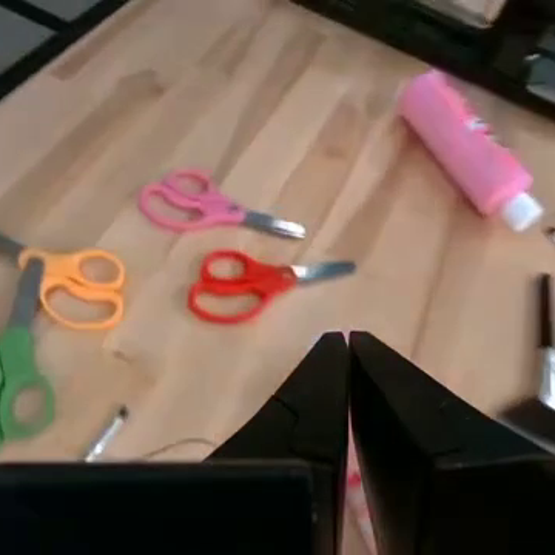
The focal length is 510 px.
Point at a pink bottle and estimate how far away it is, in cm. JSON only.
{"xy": [481, 164], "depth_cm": 41.5}
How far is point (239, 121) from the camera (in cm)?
43.6
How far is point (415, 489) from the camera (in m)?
0.068
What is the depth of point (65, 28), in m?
0.456
